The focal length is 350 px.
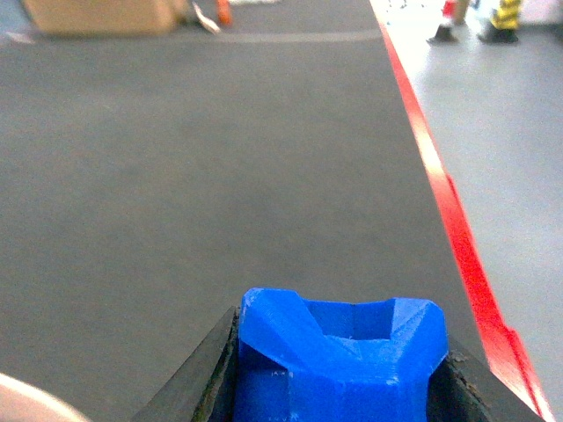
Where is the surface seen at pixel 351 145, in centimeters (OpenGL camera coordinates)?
(10.9, 13.2, -63.7)

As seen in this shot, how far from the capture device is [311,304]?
0.084 m

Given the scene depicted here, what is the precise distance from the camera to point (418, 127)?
68.4cm

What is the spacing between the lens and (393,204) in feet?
1.691

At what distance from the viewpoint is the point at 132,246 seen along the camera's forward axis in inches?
18.29

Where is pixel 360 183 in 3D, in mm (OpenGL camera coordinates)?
(109, 56, -555)

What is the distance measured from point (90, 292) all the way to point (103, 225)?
116 mm

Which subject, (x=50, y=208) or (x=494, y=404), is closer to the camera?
(x=494, y=404)

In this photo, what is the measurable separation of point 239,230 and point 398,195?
9.57 inches

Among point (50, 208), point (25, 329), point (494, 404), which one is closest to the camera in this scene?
point (494, 404)

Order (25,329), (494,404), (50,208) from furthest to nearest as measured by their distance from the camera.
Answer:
(50,208), (25,329), (494,404)

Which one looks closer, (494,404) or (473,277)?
(494,404)

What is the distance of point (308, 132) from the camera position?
67.4cm

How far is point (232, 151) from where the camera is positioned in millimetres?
628

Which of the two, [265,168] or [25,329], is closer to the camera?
[25,329]

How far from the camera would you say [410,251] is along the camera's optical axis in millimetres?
450

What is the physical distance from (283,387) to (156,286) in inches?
15.33

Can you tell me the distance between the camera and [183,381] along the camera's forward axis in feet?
0.221

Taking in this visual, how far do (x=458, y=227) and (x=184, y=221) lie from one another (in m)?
0.378

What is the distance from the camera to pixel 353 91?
2.602ft

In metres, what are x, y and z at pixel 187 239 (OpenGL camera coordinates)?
(-0.138, -0.028, -0.470)

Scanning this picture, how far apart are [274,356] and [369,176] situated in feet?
1.714

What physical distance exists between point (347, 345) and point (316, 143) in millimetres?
595
